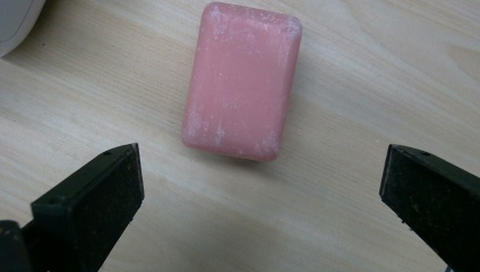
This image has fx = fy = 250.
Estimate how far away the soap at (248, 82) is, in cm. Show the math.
Real span ≈ 5.1 cm
Opposite edges: (192, 73), (290, 90)
Span in the image = √((290 - 192)² + (90 - 73)²) = 99 px
Depth = focal length · real span / span in the image = 250 · 5.1 / 99 = 12.9 cm
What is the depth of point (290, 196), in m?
0.16
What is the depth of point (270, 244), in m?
0.16
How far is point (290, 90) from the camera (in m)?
0.13
